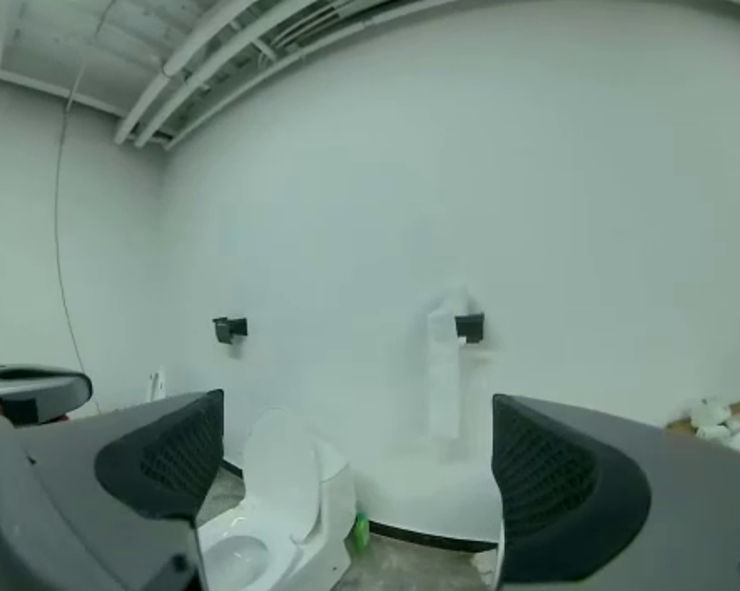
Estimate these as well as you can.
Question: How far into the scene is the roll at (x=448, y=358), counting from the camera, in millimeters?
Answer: That's 780 mm.

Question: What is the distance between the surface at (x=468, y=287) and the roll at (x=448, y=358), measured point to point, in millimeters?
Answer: Close to 249 mm.

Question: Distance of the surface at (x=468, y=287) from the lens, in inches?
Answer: Roughly 33.2 in from the viewpoint.

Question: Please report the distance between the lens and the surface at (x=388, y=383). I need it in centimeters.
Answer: The depth is 96.5 cm.

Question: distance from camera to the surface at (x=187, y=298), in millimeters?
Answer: It's roughly 1499 mm from the lens.

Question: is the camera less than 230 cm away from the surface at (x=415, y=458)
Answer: Yes

